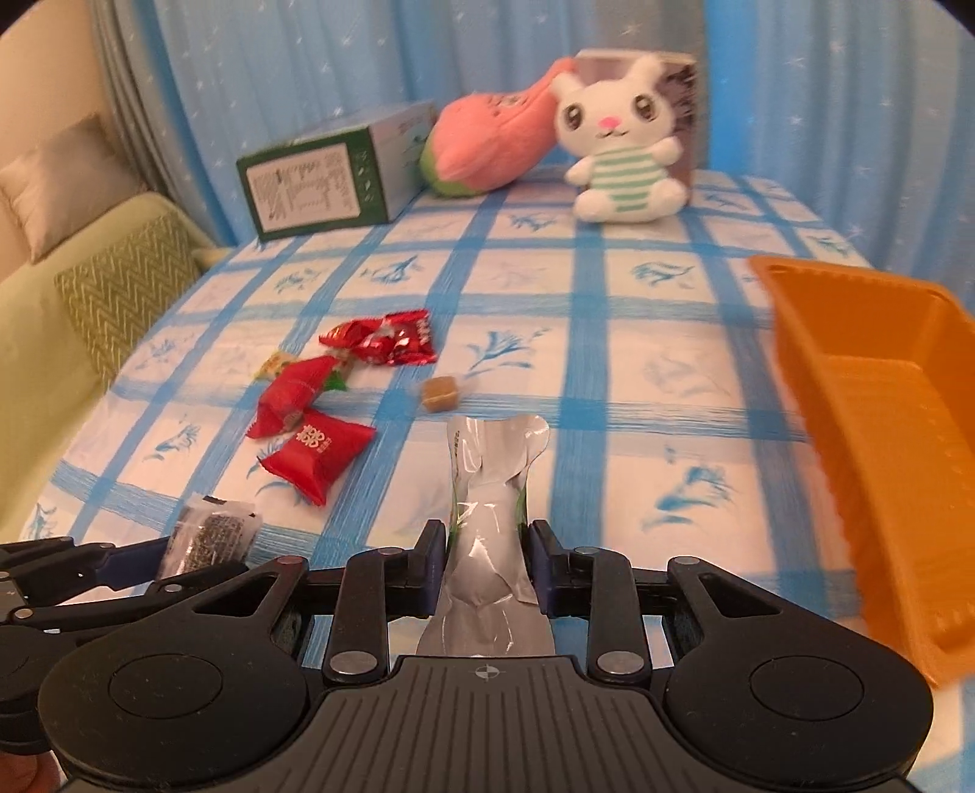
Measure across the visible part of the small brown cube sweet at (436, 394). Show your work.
True span ≈ 2.4 cm
Endpoints: (420, 396), (459, 392)
Span in pixels = √((459 - 420)² + (396 - 392)²) = 39 px
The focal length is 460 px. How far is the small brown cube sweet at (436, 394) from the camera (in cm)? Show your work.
Distance from the camera = focal length · true span / span in pixels = 460 · 2.4 / 39 = 28.3 cm
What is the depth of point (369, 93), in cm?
70.8
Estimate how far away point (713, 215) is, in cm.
45.4
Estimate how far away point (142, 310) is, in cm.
92.0
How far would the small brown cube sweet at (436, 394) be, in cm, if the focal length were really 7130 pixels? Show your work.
Distance from the camera = focal length · true span / span in pixels = 7130 · 2.4 / 39 = 438.8 cm
